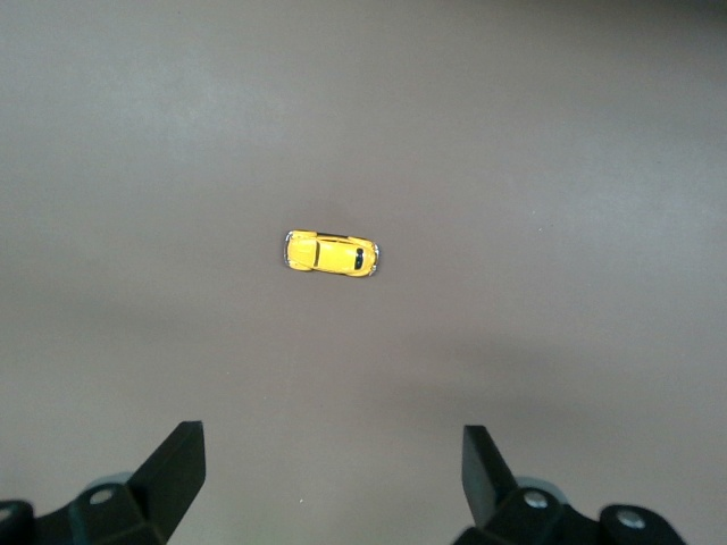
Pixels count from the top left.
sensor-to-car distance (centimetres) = 51.2
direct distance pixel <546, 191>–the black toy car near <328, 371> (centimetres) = no black toy car visible
